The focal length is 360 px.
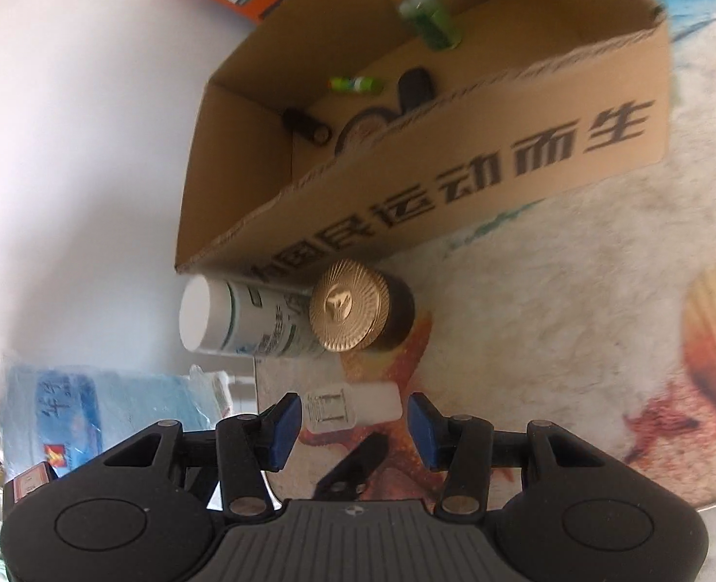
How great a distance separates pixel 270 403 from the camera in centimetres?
32.8

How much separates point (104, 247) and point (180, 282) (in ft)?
0.714

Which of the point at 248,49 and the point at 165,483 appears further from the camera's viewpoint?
the point at 248,49

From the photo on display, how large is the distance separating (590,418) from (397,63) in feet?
1.063

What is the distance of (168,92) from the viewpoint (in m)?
0.851

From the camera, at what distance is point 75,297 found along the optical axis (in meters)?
0.613

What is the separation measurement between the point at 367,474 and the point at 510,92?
0.250 m

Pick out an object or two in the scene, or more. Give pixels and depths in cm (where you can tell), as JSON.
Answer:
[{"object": "black cylinder", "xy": [307, 127], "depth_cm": 33.3}, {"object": "black ring", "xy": [363, 129]}]

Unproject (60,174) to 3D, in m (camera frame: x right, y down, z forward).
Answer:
(-0.683, -0.284, 0.599)

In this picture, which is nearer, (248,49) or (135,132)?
(248,49)

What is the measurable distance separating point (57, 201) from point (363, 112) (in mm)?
748

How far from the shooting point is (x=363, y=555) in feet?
0.144

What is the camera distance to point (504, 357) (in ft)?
0.650

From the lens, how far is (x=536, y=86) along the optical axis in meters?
0.105

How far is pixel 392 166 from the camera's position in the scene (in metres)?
0.154

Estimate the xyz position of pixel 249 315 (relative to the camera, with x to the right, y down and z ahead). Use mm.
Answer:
(-71, 16, 231)

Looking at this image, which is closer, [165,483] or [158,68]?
[165,483]

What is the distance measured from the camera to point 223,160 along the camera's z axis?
0.982ft
